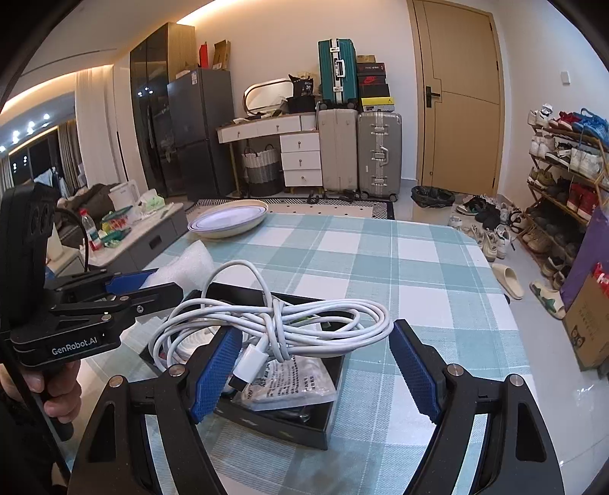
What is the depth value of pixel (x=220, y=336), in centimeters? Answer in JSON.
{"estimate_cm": 9.5}
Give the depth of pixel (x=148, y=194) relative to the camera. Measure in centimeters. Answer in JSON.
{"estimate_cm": 101.1}
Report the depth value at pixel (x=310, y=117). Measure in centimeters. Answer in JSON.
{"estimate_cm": 163.1}
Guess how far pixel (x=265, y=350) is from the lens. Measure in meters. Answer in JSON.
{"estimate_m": 0.096}
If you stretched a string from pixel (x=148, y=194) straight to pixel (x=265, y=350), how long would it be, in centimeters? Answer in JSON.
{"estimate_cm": 135.8}
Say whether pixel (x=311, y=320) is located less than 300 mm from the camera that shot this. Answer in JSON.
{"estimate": true}
